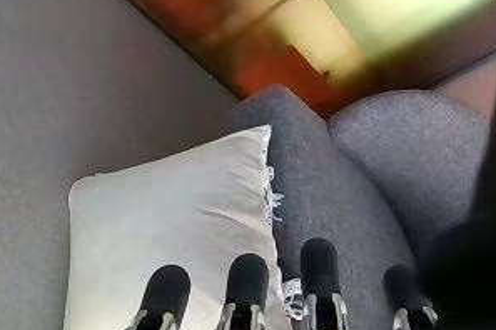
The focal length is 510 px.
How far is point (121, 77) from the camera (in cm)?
129.8
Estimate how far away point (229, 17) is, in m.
1.590
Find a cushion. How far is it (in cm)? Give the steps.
Location: (191, 210)
Opposite edges: (70, 273), (274, 248)
Size in the image = √((274 - 70)² + (273 - 248)²) = 206 px
True size ≈ 34.8 cm
Distance = focal length × true size / size in the image = 510 × 34.8 / 206 = 86.2 cm
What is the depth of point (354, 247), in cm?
98.7
